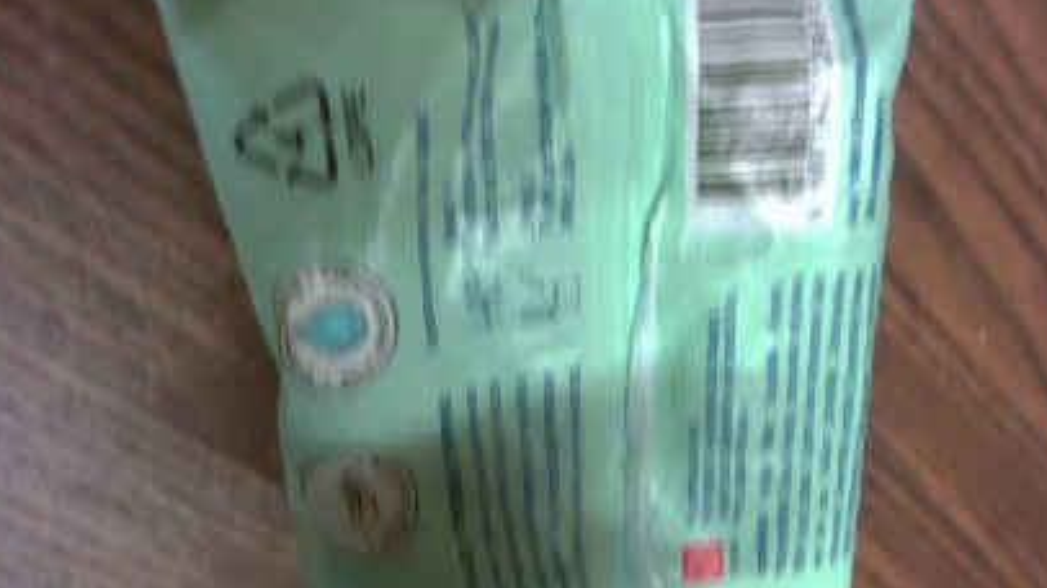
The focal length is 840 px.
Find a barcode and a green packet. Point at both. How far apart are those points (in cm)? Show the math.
Barcode: pixel (764, 55), depth: about 8.2 cm
Green packet: pixel (540, 88), depth: about 7.9 cm
Gap in the image plane: about 2.2 cm
Depth gap = 8.2 - 7.9 = 0.3 cm
Total distance = sqrt(gap in the image plane^2 + depth gap^2) = sqrt(2.2^2 + 0.3^2) = 2.2 cm
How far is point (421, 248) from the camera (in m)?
0.080
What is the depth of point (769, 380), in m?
0.094
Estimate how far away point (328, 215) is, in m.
0.078
